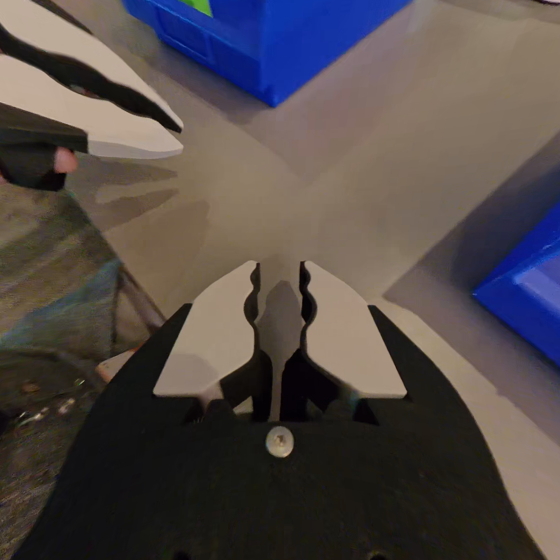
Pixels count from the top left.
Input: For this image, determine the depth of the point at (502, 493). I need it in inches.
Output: 1.8 in.
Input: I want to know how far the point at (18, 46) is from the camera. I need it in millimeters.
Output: 112 mm.
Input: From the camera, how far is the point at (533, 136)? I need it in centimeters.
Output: 20.6 cm.
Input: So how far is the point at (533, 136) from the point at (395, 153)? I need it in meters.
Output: 0.122 m.
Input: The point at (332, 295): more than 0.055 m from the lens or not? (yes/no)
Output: Yes.
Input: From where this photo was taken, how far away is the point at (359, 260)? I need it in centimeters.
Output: 17.2 cm.
